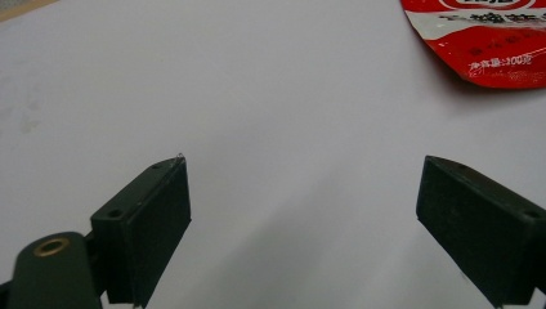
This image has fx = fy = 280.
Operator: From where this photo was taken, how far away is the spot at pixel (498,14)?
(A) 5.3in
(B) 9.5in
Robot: (B) 9.5in
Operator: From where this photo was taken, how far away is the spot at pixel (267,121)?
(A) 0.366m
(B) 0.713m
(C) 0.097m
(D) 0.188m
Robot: (D) 0.188m
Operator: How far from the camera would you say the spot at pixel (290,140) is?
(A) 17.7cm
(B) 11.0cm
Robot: (A) 17.7cm
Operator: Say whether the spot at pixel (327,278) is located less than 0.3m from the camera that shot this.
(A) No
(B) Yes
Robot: (B) Yes
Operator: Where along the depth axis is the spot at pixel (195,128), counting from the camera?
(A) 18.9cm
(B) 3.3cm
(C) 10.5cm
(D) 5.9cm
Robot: (A) 18.9cm
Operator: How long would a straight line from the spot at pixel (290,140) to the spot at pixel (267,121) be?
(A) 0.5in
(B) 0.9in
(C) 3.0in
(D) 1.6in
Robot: (B) 0.9in
